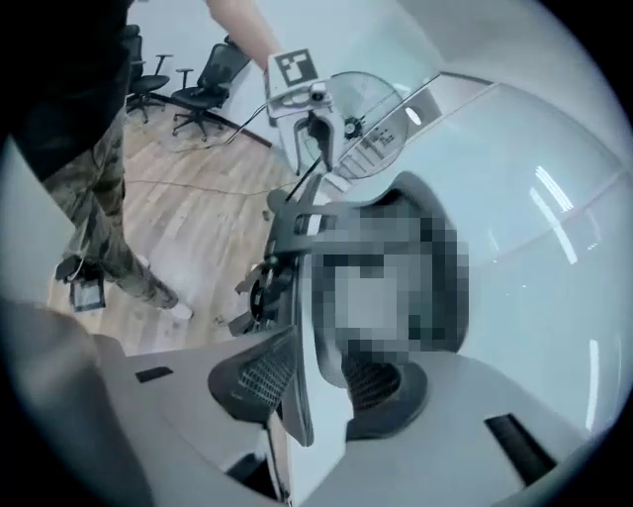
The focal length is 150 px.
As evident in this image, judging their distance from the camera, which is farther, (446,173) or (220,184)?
(220,184)

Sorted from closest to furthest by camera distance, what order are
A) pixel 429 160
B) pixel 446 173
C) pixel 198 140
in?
pixel 446 173 < pixel 429 160 < pixel 198 140

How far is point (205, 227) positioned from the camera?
1.035 metres

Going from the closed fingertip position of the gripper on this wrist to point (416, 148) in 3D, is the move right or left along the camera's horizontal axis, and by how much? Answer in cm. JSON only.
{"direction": "right", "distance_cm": 81.2}

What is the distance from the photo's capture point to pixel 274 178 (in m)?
1.720

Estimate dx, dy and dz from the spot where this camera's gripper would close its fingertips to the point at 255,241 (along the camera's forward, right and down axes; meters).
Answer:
(1.162, -0.542, -0.152)

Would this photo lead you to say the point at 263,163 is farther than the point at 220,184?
Yes

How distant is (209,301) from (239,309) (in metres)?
0.224

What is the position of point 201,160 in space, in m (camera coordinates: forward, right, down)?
(1.192, -1.223, -0.962)

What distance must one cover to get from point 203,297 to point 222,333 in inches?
10.82

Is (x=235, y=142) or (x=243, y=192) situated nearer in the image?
(x=243, y=192)

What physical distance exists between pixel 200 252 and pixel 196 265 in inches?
4.38

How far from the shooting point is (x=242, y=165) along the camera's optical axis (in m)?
1.501

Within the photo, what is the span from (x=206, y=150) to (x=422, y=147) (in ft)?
7.059

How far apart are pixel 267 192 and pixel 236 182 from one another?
347 millimetres

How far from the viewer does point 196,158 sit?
1.160m

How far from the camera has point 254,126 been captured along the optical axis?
166.2 centimetres

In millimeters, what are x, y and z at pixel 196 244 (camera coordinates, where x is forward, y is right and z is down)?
(952, -918, -62)

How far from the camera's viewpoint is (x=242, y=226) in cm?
124.5

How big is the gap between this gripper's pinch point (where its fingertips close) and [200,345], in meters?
1.103

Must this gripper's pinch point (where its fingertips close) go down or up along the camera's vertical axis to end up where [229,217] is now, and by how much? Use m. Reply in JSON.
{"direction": "up", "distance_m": 0.362}

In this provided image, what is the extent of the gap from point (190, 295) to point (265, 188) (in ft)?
4.242

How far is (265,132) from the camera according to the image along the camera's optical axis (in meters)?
1.739

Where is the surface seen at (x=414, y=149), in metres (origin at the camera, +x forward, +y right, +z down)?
(0.949, 0.793, -0.842)

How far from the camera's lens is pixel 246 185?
143.3 cm

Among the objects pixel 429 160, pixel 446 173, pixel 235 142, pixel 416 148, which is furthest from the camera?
pixel 235 142

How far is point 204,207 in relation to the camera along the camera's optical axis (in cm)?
107.9
